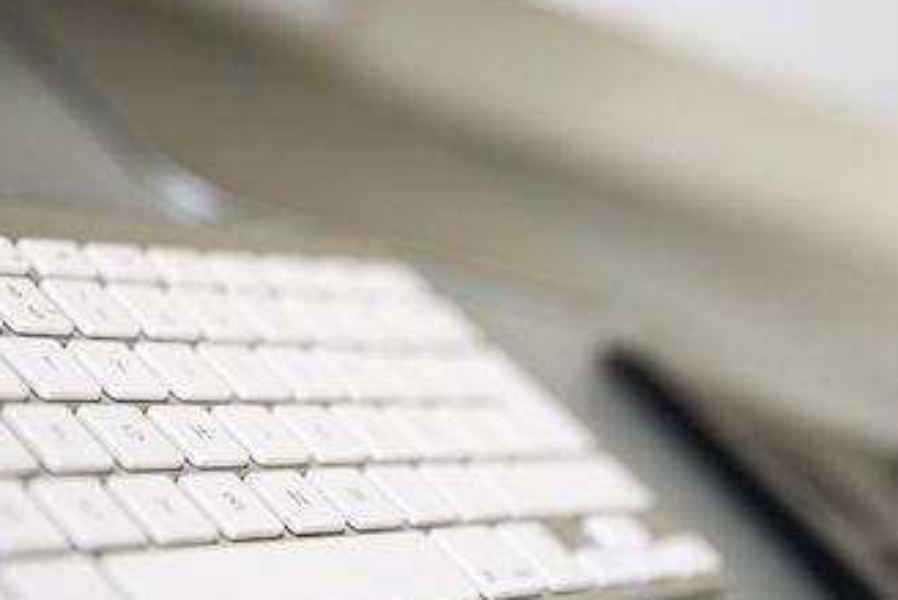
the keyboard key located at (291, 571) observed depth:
19.0 inches
